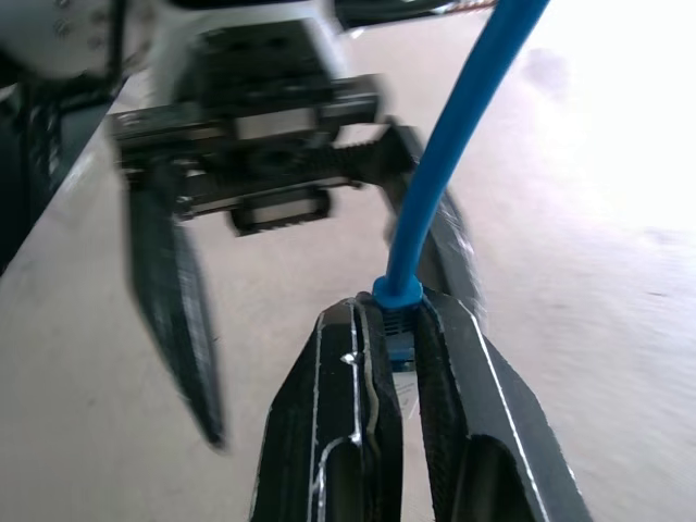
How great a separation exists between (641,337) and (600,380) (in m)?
0.03

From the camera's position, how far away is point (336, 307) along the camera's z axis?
8.5 centimetres

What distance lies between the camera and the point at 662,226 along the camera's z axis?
0.710 feet

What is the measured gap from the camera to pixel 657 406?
153 mm

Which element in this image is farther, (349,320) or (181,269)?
(181,269)

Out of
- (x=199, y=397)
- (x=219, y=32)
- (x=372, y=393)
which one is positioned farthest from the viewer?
(x=219, y=32)

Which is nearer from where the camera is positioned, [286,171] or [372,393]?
[372,393]

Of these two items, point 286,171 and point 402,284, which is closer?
point 402,284

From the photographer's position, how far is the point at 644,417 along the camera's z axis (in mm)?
151

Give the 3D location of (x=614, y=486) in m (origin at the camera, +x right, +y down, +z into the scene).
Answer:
(0.087, 0.071, 0.135)

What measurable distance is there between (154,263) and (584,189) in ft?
0.77

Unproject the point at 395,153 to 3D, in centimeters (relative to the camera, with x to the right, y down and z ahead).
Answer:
(1.7, -3.4, 13.5)

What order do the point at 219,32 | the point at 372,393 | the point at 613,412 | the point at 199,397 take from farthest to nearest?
the point at 613,412, the point at 219,32, the point at 199,397, the point at 372,393

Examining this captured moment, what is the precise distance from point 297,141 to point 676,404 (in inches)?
6.41

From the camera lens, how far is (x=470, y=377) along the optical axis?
64 mm

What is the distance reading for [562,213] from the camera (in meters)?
0.23

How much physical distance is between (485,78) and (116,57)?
0.606 ft

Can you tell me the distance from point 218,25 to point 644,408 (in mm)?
188

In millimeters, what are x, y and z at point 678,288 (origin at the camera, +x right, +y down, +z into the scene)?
(151, 12, 190)

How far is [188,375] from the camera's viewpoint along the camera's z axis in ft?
0.29

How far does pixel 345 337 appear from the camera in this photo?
7.4cm

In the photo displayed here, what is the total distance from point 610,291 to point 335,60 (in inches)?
6.28

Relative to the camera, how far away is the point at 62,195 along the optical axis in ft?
0.81
